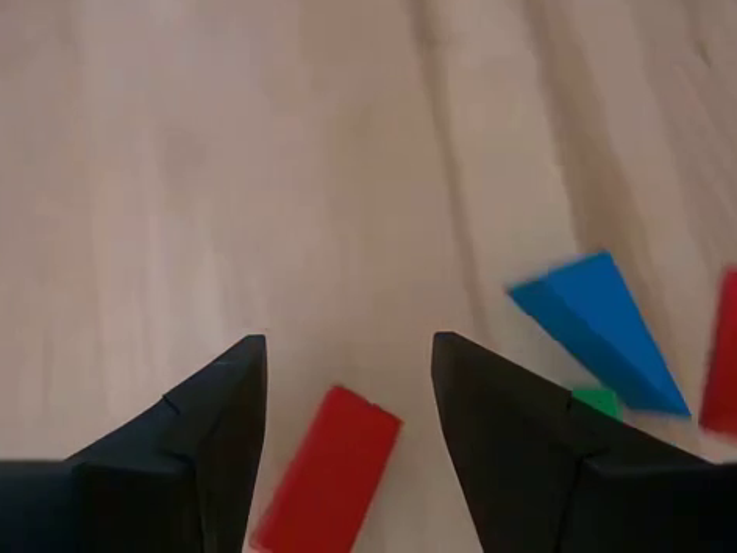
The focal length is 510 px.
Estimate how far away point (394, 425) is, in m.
0.169
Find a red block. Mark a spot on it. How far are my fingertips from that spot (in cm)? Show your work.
Where the fingertips would meet: at (349, 366), depth ≈ 11.0 cm
Red block: at (330, 469), depth ≈ 15.9 cm
Forward = object depth - fingertip depth = 15.9 - 11.0 = 4.9 cm
Right of the fingertips ≈ -0.1 cm
Down from the fingertips ≈ 4.1 cm
Distance = √(forward² + right² + down²) = √(4.9² + (-0.1)² + 4.1²) = 6.4 cm
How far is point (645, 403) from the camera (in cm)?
16.8
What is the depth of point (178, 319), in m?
0.190
